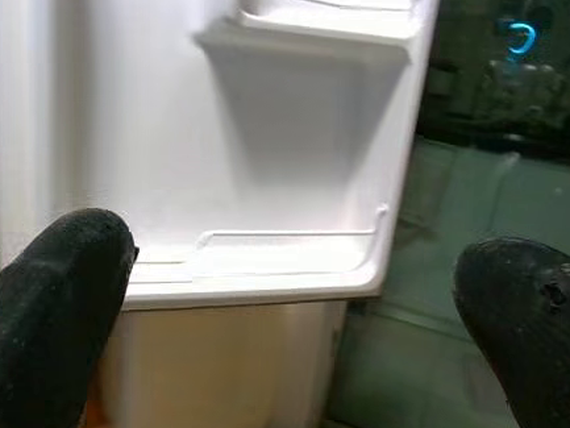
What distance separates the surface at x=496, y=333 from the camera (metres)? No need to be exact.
It's roughly 0.09m from the lens.
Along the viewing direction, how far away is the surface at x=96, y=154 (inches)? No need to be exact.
Roughly 17in.
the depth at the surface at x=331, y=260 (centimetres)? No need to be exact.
Around 49cm.
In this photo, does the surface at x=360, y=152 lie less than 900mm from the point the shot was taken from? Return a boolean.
True
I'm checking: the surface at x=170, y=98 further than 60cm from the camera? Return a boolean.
False
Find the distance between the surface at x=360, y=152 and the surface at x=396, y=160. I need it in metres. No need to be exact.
Approximately 0.04m.
